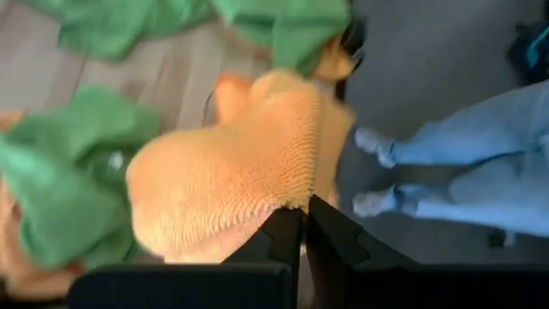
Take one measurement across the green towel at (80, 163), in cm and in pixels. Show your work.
True span ≈ 22.9 cm
Opposite edges: (80, 87), (80, 261)
Span in pixels = 261 - 87 = 174 px
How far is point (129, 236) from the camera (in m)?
0.337
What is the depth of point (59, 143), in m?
0.320
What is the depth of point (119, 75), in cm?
39.6
